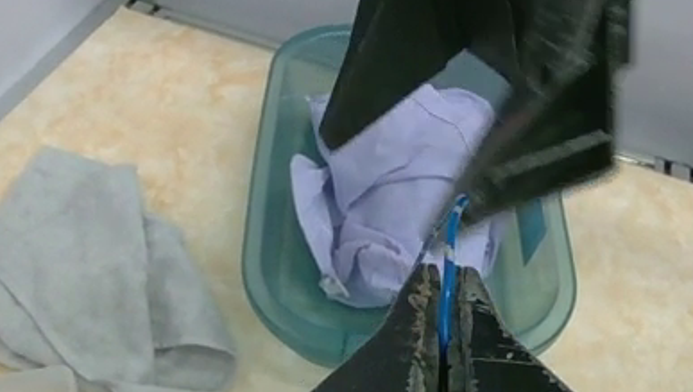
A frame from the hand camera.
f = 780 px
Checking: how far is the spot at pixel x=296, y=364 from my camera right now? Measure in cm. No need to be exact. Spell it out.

sixty-one centimetres

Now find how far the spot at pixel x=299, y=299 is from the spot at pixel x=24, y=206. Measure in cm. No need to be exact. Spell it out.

twenty-four centimetres

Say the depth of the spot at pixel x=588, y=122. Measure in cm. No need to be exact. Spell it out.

twenty-seven centimetres

